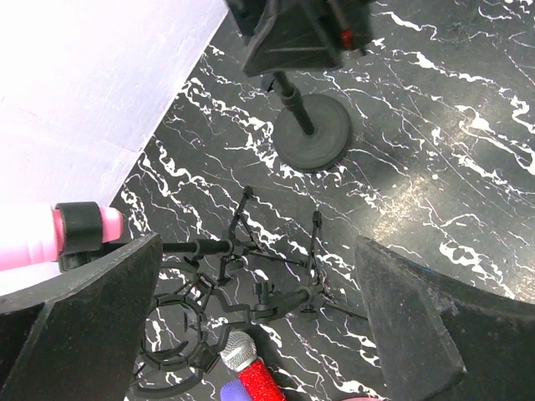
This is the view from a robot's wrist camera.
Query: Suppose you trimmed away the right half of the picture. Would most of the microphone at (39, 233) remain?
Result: yes
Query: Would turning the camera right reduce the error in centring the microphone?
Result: no
